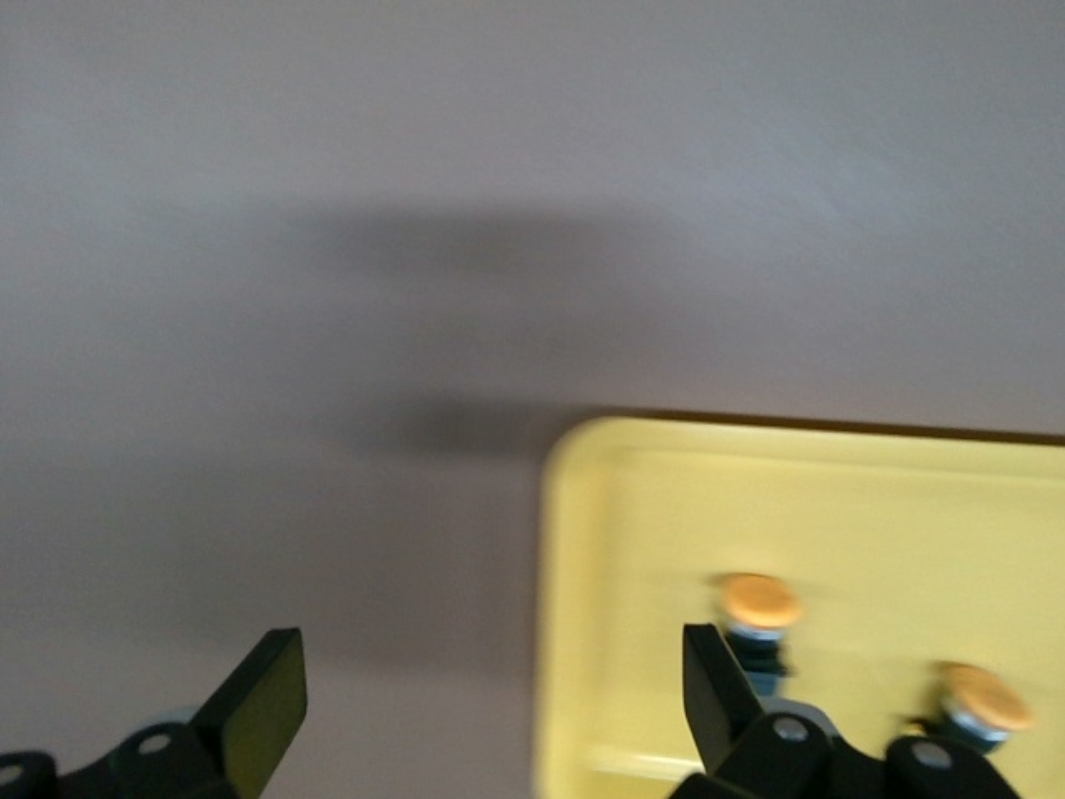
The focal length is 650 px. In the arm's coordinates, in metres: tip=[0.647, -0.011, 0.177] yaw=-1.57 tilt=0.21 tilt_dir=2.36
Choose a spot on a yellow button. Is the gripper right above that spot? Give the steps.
Yellow button: at (756, 600)
Spot straight below the gripper: (564, 423)
Error right in the image: about 0.103 m
Error up in the image: about -0.089 m
Image right, in the arm's axes = (cos(yaw), sin(yaw)) = (cos(-1.57), sin(-1.57)) = (0.001, -1.000)
Image up, in the arm's axes = (-sin(yaw), cos(yaw)) = (1.000, 0.001)
Move = error right * image right + error up * image up = 0.103 * (0.001, -1.000) + (-0.089) * (1.000, 0.001) = (-0.089, -0.103) m
Target = tip + move = (0.647, -0.011) + (-0.089, -0.103) = (0.558, -0.114) m
Distance to move = sqrt((-0.089)^2 + (-0.103)^2) = 0.136 m
Lined up (within 0.02 m)? 0.136 >= 0.02, so no
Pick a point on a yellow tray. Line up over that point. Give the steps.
Yellow tray: at (919, 548)
Spot straight below the gripper: (564, 423)
Error right in the image: about 0.187 m
Error up in the image: about -0.064 m
Image right, in the arm's axes = (cos(yaw), sin(yaw)) = (cos(-1.57), sin(-1.57)) = (0.001, -1.000)
Image up, in the arm's axes = (-sin(yaw), cos(yaw)) = (1.000, 0.001)
Move = error right * image right + error up * image up = 0.187 * (0.001, -1.000) + (-0.064) * (1.000, 0.001) = (-0.064, -0.187) m
Target = tip + move = (0.647, -0.011) + (-0.064, -0.187) = (0.583, -0.198) m
Distance to move = sqrt((-0.064)^2 + (-0.187)^2) = 0.198 m
Lined up to begin with (within 0.02 m)? 0.198 >= 0.02, so no
